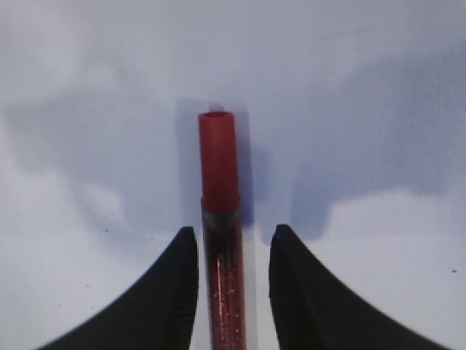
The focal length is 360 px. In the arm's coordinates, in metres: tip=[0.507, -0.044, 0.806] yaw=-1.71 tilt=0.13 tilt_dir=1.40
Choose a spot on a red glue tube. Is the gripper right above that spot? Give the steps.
Red glue tube: pixel (220, 219)
Where the gripper would land: (231, 236)
Offset right in the image ≈ -0.004 m
Offset up in the image ≈ 0.007 m
Image right, in the arm's axes = (cos(yaw), sin(yaw)) = (cos(-1.71), sin(-1.71)) = (-0.139, -0.990)
Image up, in the arm's axes = (-sin(yaw), cos(yaw)) = (0.990, -0.139)
Move = offset right × image right + offset up × image up = -0.004 × (-0.139, -0.990) + 0.007 × (0.990, -0.139) = (0.007, 0.003) m
Goal = tip + move = (0.507, -0.044) + (0.007, 0.003) = (0.514, -0.041) m
Distance to move = √(0.007² + 0.003²) = 0.008 m
Lined up (within 0.02 m)? 0.008 < 0.02, so yes
